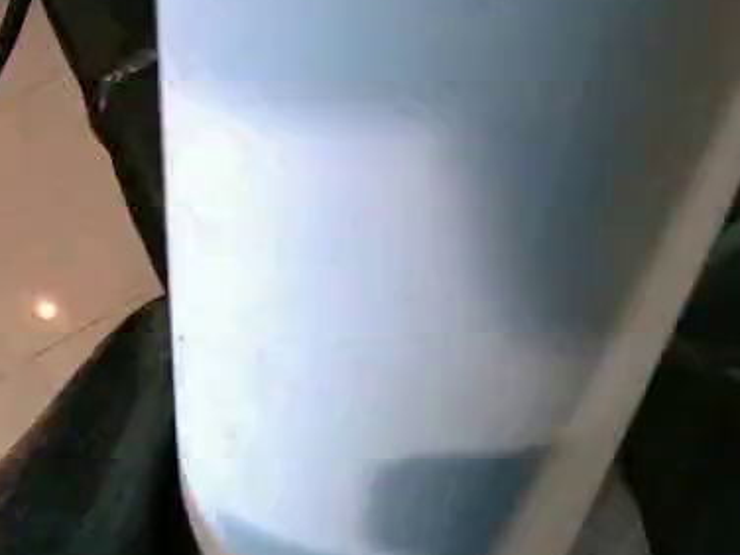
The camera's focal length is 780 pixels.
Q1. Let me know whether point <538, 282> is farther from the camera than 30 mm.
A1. Yep.

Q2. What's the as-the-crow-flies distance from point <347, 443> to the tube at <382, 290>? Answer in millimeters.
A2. Best guess: 14 mm.

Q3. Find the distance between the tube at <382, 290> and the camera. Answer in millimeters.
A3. 51 mm.

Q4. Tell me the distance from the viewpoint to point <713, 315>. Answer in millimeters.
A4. About 242 mm from the camera.

